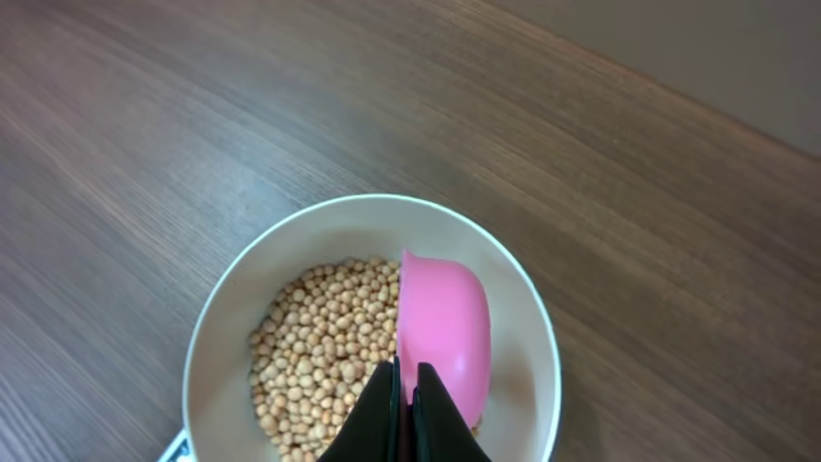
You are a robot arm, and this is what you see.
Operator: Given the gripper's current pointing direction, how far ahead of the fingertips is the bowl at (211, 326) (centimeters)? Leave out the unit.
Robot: 9.0
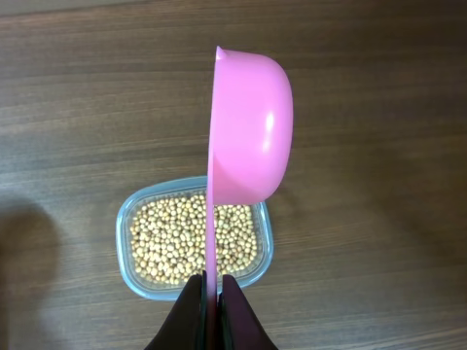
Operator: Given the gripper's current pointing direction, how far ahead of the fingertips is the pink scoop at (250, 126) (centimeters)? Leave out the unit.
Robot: 3.4
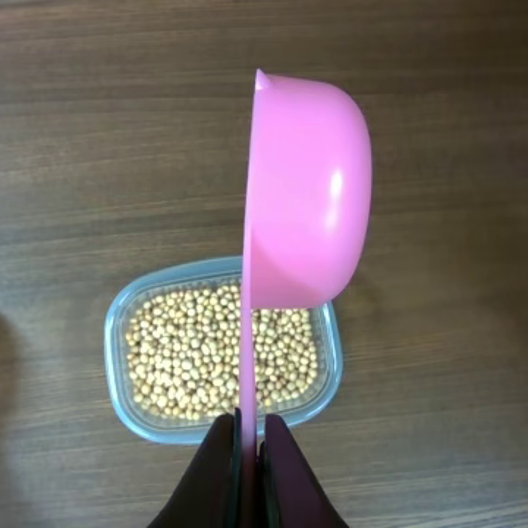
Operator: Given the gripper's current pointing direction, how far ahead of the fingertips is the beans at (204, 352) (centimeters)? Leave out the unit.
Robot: 21.3
